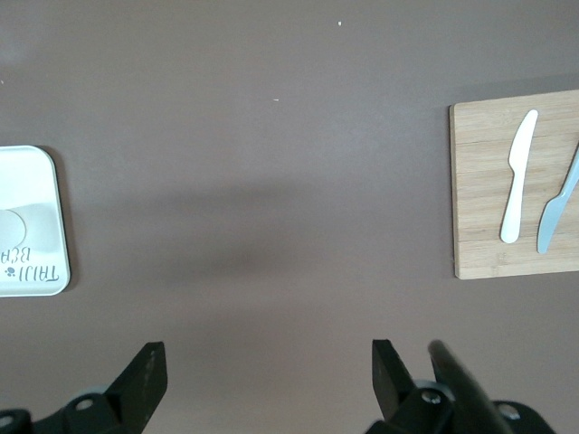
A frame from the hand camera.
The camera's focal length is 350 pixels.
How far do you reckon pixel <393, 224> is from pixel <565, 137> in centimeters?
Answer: about 24.1 centimeters
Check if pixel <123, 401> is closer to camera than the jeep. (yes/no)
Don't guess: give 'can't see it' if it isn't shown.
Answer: can't see it
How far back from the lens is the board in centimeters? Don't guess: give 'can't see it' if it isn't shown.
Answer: about 46.2 centimeters
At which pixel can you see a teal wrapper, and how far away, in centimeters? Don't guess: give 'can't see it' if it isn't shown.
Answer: can't see it
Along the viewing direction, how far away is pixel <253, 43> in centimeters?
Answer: about 46.0 centimeters
